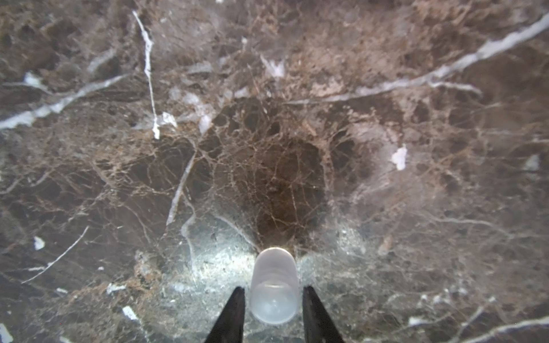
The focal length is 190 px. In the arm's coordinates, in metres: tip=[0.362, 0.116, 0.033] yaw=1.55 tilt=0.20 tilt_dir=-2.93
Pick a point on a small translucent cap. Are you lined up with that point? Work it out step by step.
Small translucent cap: at (275, 288)
Spot straight below the gripper: (270, 281)
Error right in the image ~ 0.003 m
Error up in the image ~ 0.000 m
Image right, in the arm's axes = (cos(yaw), sin(yaw)) = (cos(1.55), sin(1.55)) = (0.021, 1.000)
Image up, in the arm's axes = (-sin(yaw), cos(yaw)) = (-1.000, 0.021)
Move = error right * image right + error up * image up = 0.003 * (0.021, 1.000) + 0.000 * (-1.000, 0.021) = (0.000, 0.003) m
New position = tip + move = (0.362, 0.116) + (0.000, 0.003) = (0.362, 0.119) m
Length of the move = sqrt(0.000**2 + 0.003**2) = 0.003 m
Lined up (within 0.02 m)? 0.003 < 0.02, so yes
